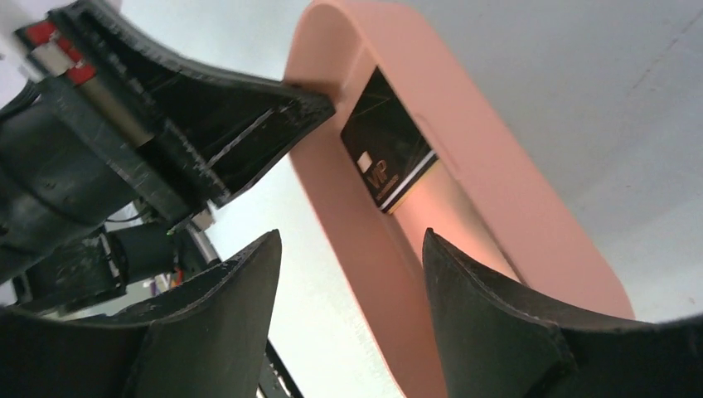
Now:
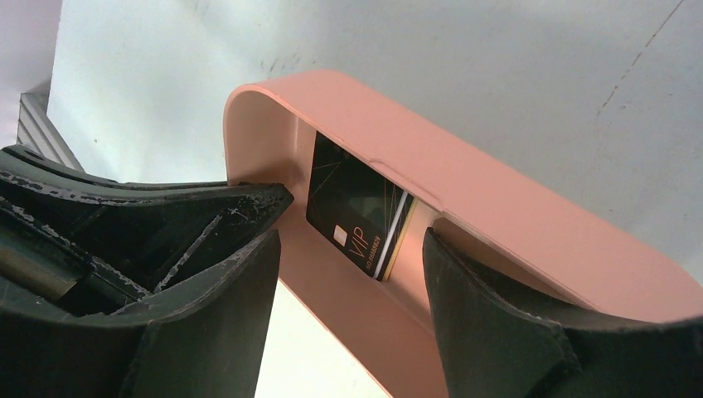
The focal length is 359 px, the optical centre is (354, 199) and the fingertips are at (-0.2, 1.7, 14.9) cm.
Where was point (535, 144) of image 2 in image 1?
[564, 120]
